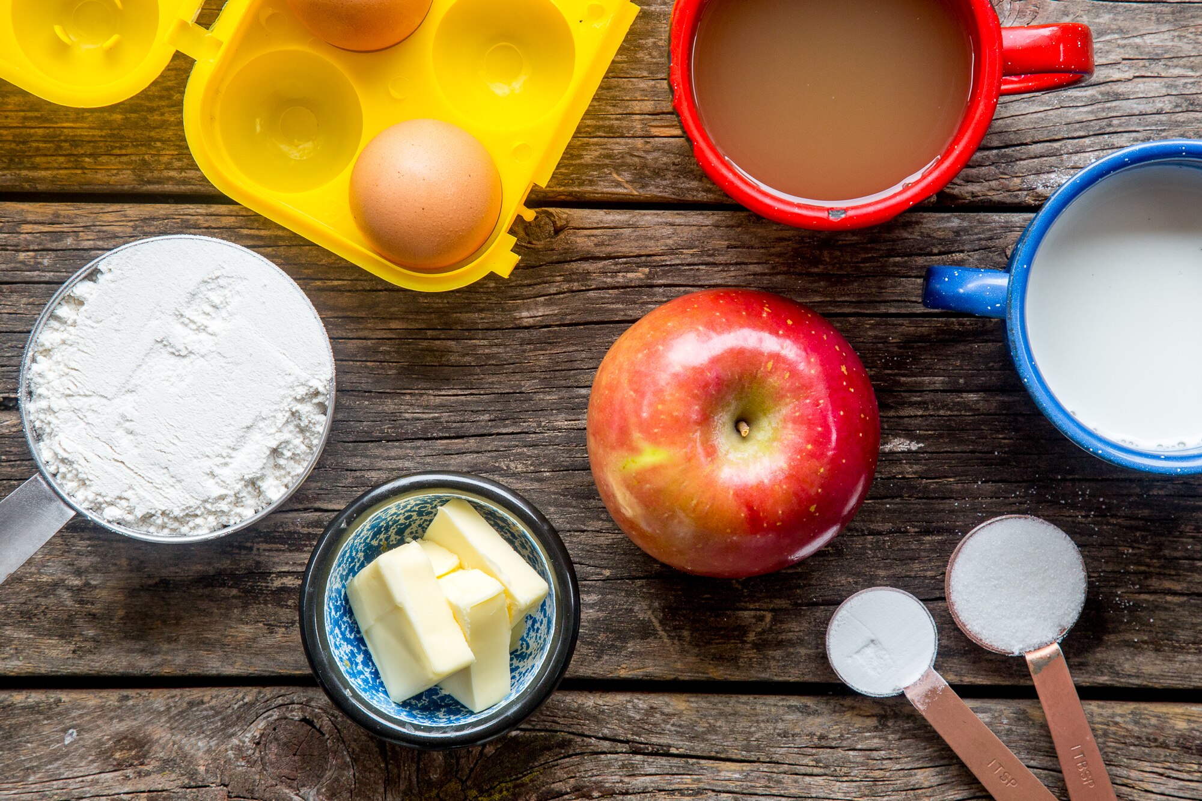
Prompt: Quick one: is the black ceramic bowl under 12 cm wide?
a: Yes b: No
Response: a

Prompt: Quick question, how long is the butter cube at column 407, row 622?
a: 4.1 cm b: 6.2 cm
Response: a

Prompt: Determine the physical width of the butter cube at column 407, row 622.
a: 4.5 cm b: 2.7 cm
Response: b

